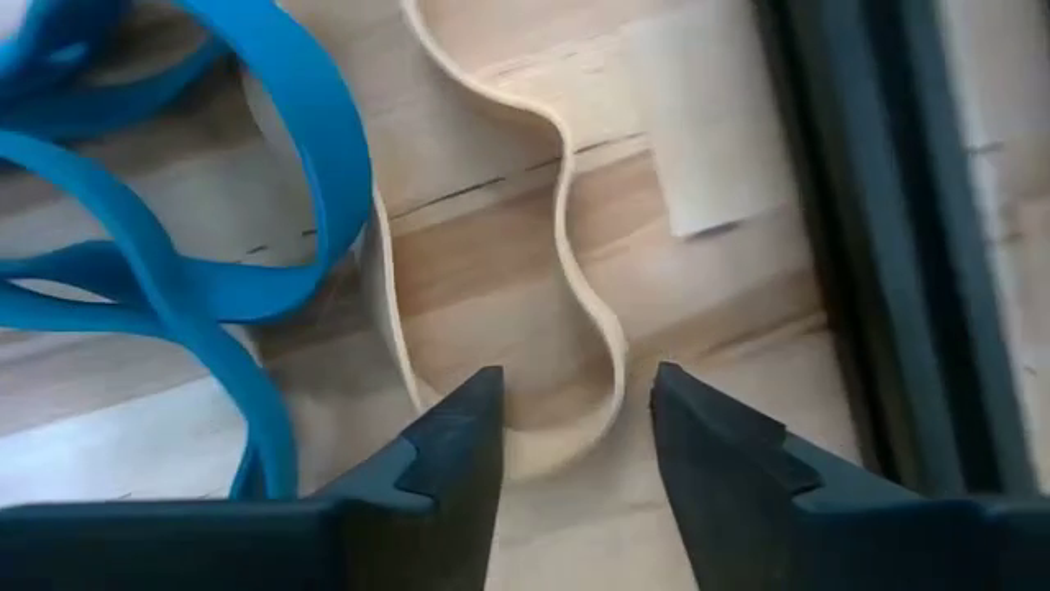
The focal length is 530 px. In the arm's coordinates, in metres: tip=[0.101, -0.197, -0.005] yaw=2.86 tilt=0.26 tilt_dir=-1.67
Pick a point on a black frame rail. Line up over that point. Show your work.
Black frame rail: at (855, 50)
Spot straight below the gripper: (585, 377)
Gap right in the image ≈ 0.046 m
Gap up in the image ≈ 0.063 m
Image right, in the arm's axes = (cos(yaw), sin(yaw)) = (cos(2.86), sin(2.86)) = (-0.961, 0.278)
Image up, in the arm's axes = (-sin(yaw), cos(yaw)) = (-0.278, -0.961)
Move = gap right · image right + gap up · image up = 0.046 · (-0.961, 0.278) + 0.063 · (-0.278, -0.961) = (-0.062, -0.048) m
Target = tip + move = (0.101, -0.197) + (-0.062, -0.048) = (0.039, -0.245) m
Distance to move = √((-0.062)² + (-0.048)²) = 0.078 m
Lined up already (within 0.02 m)? 0.078 ≥ 0.02, so no
